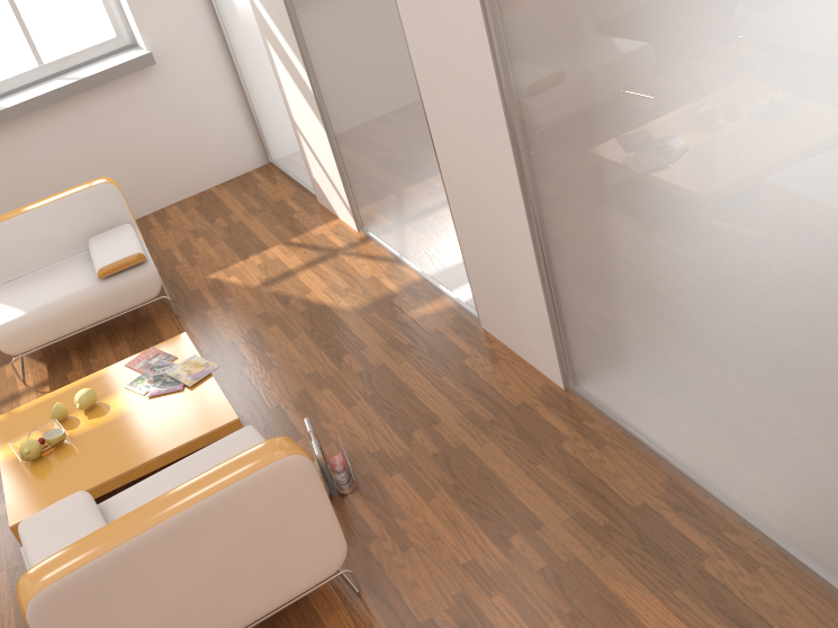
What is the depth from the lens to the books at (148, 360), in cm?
478.5
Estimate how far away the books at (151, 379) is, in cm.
464.4
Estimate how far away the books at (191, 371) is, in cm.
457.8
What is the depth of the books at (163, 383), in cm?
457.5
